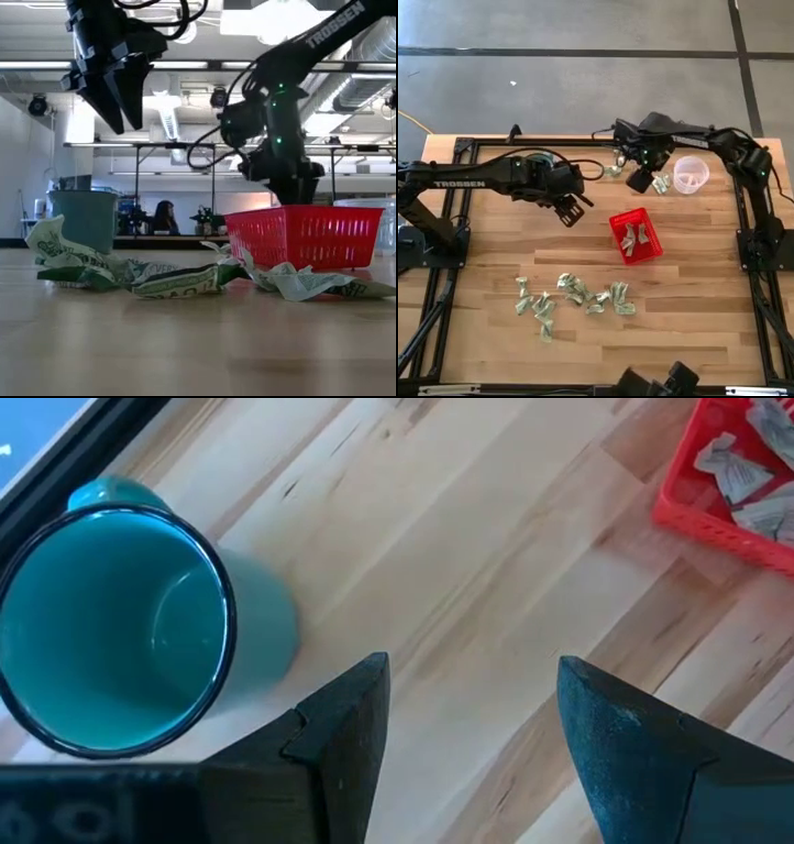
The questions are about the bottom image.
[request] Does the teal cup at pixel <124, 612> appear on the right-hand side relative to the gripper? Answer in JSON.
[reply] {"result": false}
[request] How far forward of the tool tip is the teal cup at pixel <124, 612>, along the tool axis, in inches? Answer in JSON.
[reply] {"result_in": 5.3}
